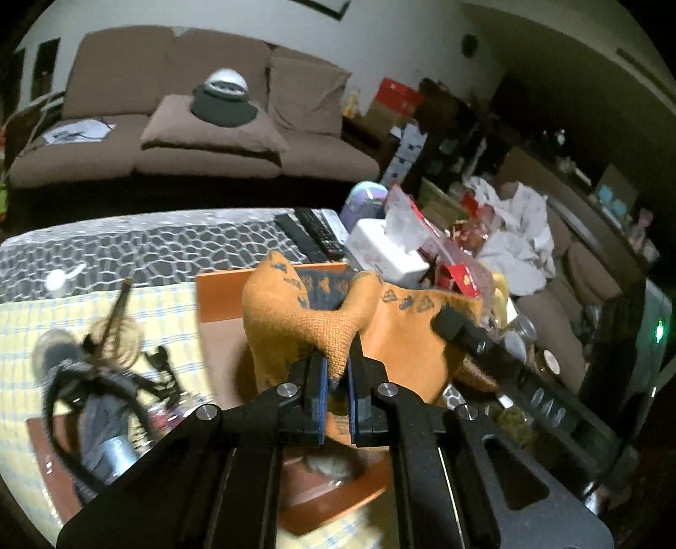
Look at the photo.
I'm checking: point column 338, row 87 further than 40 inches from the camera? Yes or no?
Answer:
Yes.
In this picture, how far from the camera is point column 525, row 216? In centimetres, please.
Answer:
118.0 centimetres.
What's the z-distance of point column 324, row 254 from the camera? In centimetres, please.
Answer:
56.2 centimetres.
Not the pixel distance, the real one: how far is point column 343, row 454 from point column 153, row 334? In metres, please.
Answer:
0.292 metres.
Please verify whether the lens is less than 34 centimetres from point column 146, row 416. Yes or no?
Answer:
Yes.
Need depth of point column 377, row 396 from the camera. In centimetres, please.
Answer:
7.3 centimetres.
